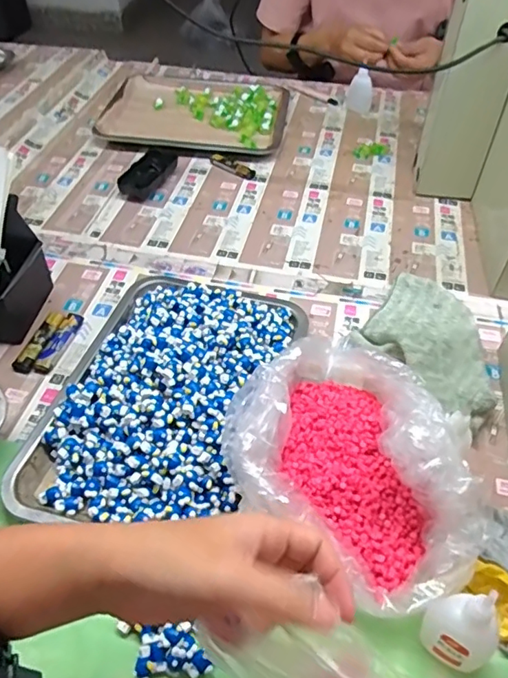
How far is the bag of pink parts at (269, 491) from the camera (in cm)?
43.9
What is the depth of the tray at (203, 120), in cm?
95.1
